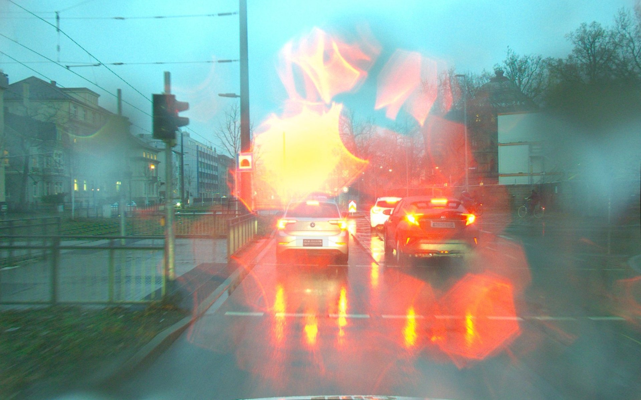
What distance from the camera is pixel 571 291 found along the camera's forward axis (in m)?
8.89

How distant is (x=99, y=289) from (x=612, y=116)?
33277mm

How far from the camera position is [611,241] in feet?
94.2

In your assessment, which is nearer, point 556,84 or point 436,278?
point 436,278

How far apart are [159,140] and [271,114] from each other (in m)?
8.73

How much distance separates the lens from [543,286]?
30.6 ft

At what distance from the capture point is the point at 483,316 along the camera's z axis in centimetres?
1114

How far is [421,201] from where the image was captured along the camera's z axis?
11.5m

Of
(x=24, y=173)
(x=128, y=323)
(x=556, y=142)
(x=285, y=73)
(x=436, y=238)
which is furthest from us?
(x=24, y=173)

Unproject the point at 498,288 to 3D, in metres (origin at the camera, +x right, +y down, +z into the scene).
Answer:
(3.01, 1.53, 9.38)

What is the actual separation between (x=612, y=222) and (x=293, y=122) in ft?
76.1

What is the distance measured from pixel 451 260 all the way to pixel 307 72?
8.91 metres

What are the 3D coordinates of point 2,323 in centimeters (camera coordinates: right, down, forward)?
(-366, 137, 609)

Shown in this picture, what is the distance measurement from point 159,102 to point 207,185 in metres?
8.63

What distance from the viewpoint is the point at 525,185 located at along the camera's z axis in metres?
43.7

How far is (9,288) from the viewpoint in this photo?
6.84m

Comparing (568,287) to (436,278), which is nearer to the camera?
(568,287)

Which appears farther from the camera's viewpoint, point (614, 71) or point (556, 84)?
point (556, 84)

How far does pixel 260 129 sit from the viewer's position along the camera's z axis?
58.5ft

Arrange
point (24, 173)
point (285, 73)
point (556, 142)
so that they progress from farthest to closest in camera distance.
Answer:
point (24, 173) > point (556, 142) > point (285, 73)

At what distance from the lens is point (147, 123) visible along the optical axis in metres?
9.20

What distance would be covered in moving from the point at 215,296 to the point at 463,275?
5.47 m

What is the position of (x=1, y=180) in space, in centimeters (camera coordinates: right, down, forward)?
(-3713, -176, 6162)
